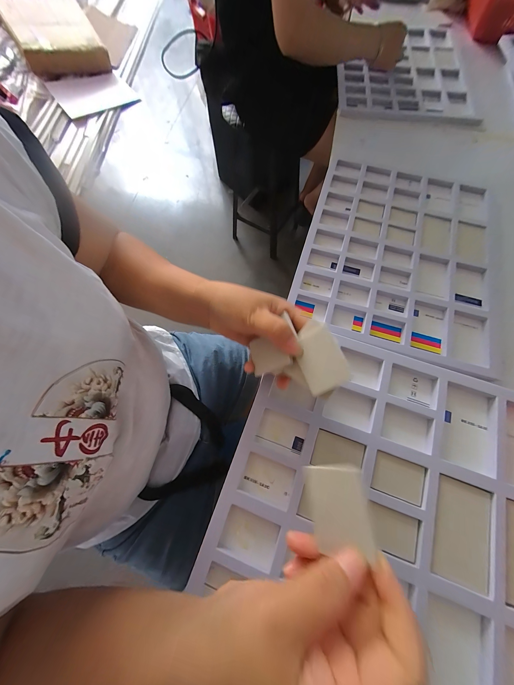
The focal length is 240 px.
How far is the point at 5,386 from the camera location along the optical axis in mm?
146

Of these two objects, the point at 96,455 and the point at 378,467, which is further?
the point at 378,467

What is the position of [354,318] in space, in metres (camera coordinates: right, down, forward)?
(0.168, -0.042, 0.411)

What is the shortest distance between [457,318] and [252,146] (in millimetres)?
1175

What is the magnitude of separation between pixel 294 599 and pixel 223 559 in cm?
13.4

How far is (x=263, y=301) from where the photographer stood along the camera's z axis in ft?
0.767

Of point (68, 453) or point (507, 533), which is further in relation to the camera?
point (507, 533)

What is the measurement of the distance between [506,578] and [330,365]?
0.878ft

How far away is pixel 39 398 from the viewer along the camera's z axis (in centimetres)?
16.4

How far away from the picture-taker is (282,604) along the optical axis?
0.414 ft

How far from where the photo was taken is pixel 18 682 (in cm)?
18.0

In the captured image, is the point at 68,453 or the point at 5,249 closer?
the point at 5,249

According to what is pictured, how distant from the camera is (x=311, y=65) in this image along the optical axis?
59.9cm

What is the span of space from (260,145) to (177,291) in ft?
3.817

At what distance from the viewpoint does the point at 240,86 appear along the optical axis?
827 millimetres

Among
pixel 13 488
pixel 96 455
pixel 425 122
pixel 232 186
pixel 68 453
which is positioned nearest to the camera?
pixel 13 488

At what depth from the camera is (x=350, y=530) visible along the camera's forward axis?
14.9 centimetres

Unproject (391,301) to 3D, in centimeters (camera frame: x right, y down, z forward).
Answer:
(23.8, -7.2, 42.0)

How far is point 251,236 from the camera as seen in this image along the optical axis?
52.56 inches

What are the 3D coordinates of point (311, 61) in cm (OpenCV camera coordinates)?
(13.6, -69.8, 58.8)

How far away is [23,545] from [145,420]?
129 millimetres

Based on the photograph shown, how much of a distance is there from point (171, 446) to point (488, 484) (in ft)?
1.203

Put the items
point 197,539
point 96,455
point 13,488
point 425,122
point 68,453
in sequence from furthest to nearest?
point 425,122 → point 197,539 → point 96,455 → point 68,453 → point 13,488
